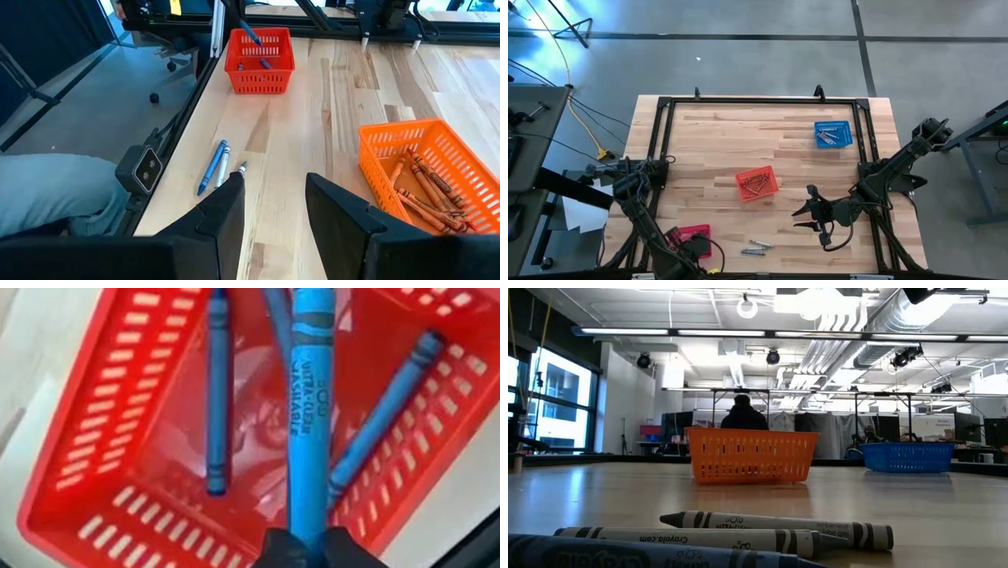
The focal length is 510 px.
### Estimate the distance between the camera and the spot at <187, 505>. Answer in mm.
228 mm

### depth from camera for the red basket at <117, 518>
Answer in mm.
212 mm

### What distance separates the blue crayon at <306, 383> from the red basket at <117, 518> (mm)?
137 mm

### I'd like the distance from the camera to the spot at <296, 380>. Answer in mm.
103 mm

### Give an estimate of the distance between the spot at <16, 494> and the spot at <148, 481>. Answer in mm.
76 mm

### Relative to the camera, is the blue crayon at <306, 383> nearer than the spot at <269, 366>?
yes

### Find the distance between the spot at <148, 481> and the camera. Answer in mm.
231 mm

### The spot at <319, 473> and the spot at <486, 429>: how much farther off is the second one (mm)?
90 mm

